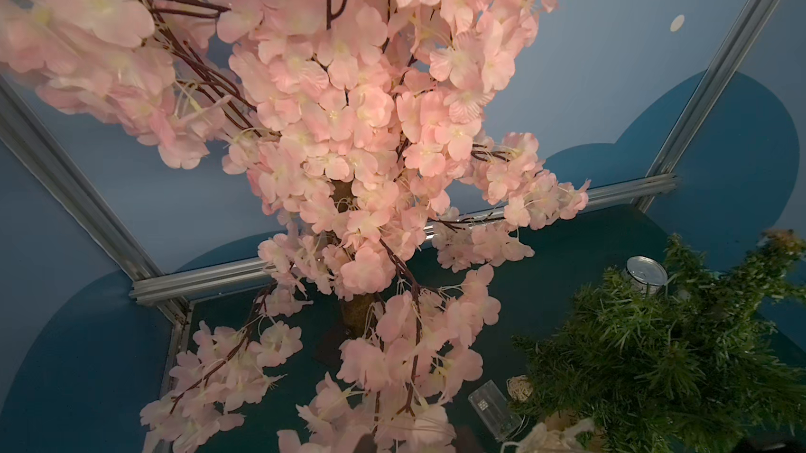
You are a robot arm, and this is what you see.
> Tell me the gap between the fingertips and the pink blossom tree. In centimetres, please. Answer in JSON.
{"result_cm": 23.9}
